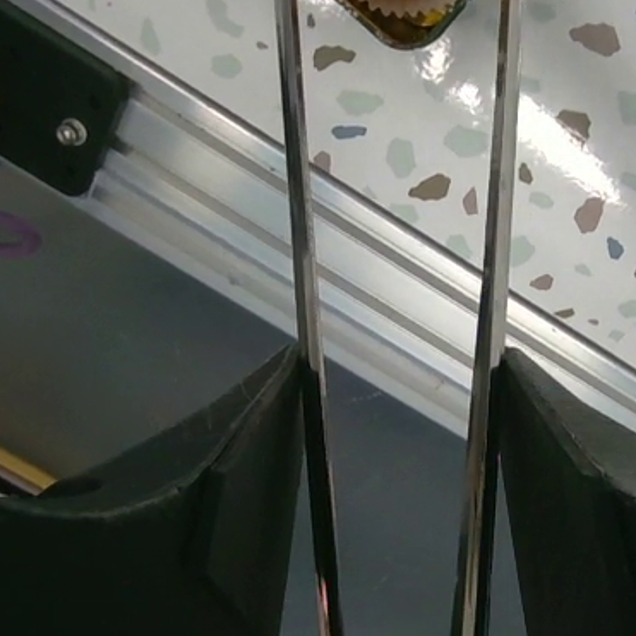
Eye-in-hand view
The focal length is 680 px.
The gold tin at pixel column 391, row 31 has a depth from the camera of 25 centimetres.
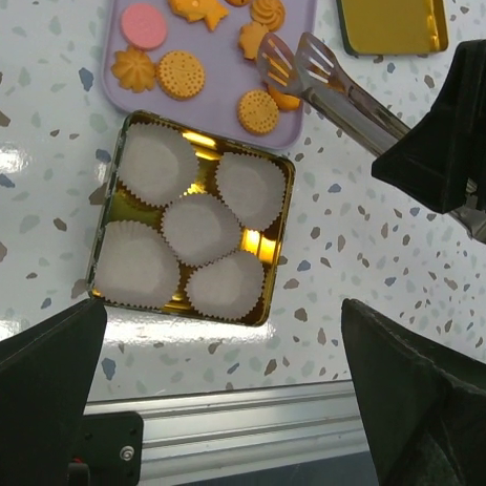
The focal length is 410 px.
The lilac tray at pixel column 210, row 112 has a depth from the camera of 43 centimetres.
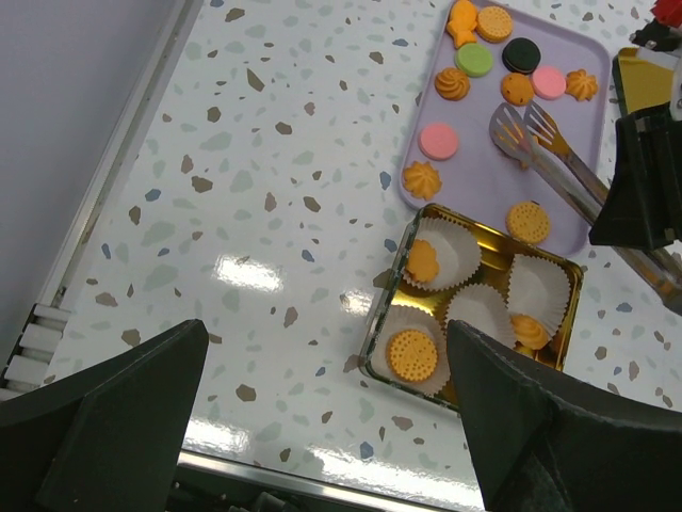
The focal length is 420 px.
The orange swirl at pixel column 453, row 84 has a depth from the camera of 48 centimetres.
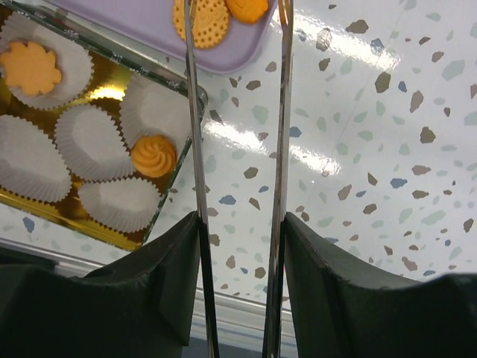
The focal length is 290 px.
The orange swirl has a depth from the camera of 27 centimetres.
